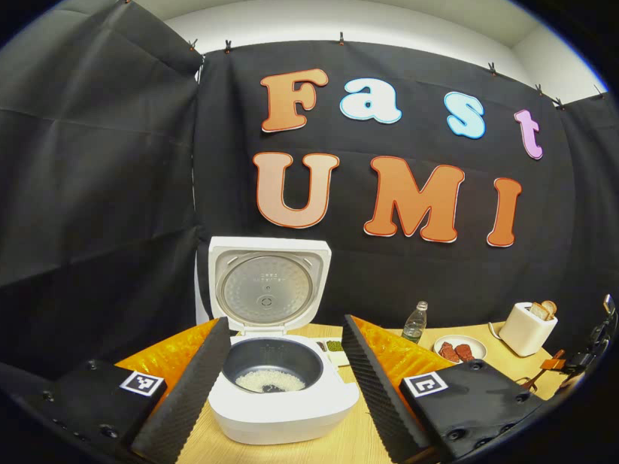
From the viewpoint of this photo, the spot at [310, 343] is 492 mm away.
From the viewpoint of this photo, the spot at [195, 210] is 960 mm away.
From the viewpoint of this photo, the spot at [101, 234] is 472 mm away.
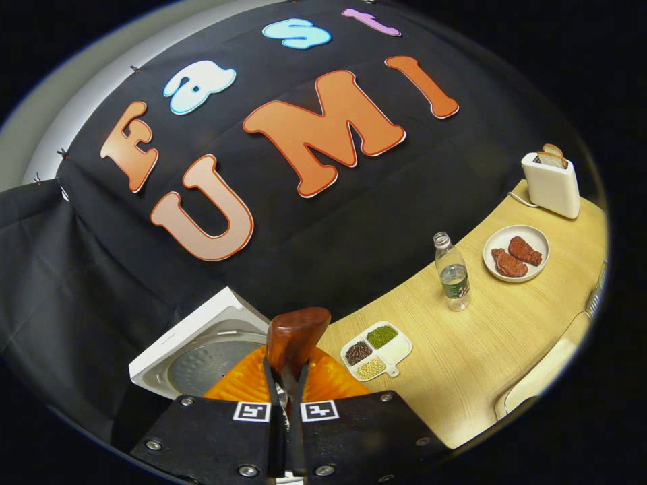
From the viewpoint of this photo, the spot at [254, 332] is 211 mm away.
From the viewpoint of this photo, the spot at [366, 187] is 577 mm away.
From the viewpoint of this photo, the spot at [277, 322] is 93 mm away.
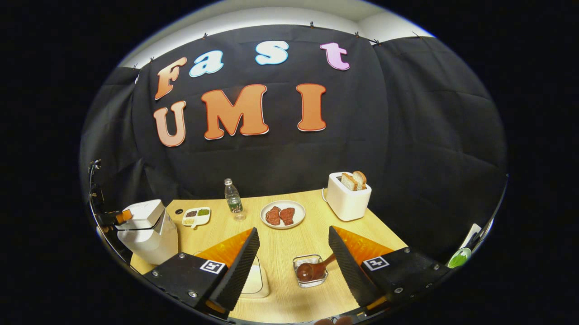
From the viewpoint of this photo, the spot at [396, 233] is 706 mm away.
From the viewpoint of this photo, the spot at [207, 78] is 578 mm away.
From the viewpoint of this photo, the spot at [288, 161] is 816 mm away.
